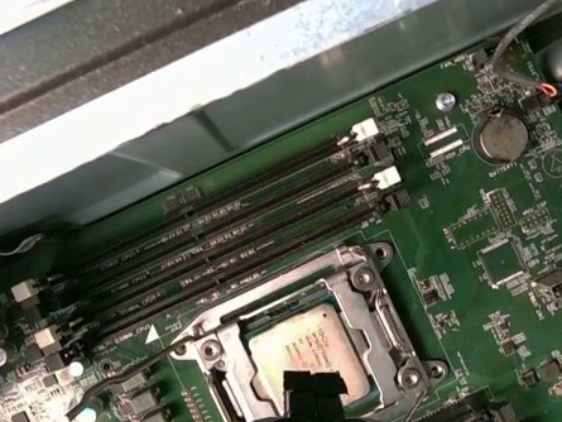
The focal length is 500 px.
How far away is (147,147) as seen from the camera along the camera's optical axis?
0.419 ft

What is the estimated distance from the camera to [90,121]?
0.205 feet

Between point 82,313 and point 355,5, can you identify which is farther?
point 82,313

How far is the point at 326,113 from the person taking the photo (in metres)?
0.200

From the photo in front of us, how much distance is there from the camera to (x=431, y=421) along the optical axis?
211mm

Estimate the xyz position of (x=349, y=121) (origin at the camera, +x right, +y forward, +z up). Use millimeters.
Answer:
(29, 208, 37)

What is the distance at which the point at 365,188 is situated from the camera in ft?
0.676

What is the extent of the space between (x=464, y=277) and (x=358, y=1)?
174 mm

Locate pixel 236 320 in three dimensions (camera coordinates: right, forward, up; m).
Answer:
(-0.018, 0.208, -0.045)

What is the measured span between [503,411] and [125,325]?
0.159 m

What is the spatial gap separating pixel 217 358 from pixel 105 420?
0.056m

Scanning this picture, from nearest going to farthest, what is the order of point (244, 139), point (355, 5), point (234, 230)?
point (355, 5) < point (244, 139) < point (234, 230)

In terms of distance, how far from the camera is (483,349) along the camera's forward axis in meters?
0.213

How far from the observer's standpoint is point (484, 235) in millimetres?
212

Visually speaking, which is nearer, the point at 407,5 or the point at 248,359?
the point at 407,5

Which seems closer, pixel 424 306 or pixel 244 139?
pixel 244 139

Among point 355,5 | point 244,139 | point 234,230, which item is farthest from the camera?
point 234,230

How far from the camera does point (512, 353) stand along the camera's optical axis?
21.3 cm

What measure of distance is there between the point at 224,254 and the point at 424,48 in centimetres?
11.2

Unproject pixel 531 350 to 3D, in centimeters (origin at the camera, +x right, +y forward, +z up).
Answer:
(10.7, 21.4, -6.0)

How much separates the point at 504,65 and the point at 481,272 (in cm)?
8.9

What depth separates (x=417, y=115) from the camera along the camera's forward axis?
21.0 centimetres
